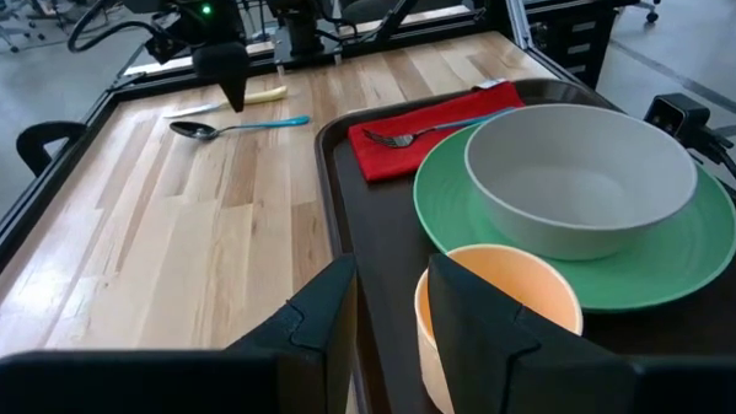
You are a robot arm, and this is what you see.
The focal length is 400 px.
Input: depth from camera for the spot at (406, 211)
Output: 41.5 cm
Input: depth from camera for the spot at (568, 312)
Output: 22.3 cm
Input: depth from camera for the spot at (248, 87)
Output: 70.9 cm
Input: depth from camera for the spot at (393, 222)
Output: 40.6 cm
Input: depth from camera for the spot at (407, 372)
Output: 28.7 cm
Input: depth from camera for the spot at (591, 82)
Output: 84.4 cm
